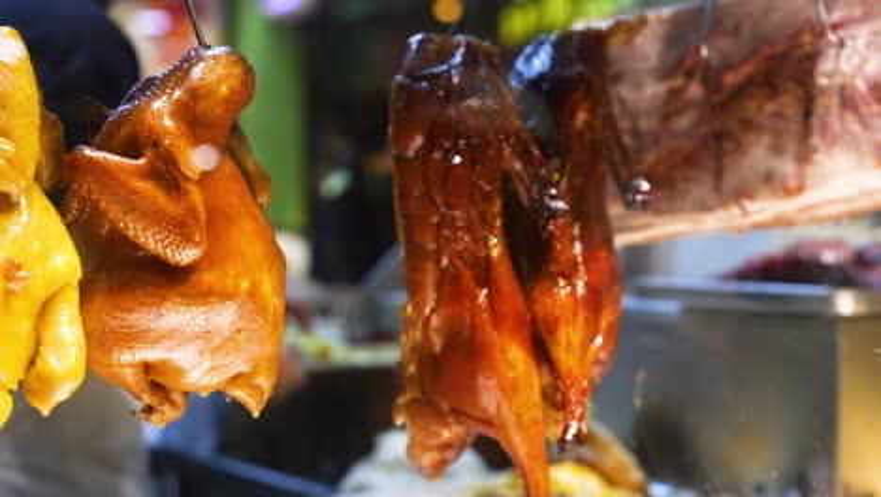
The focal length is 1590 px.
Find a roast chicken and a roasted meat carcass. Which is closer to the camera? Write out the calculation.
Roast chicken: pixel (179, 243), depth ≈ 117.3 cm
Roasted meat carcass: pixel (569, 217), depth ≈ 143.5 cm
Comparison: 117.3 < 143.5
Answer: roast chicken
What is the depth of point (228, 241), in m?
1.215
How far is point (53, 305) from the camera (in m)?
1.117
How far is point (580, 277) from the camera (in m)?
1.416
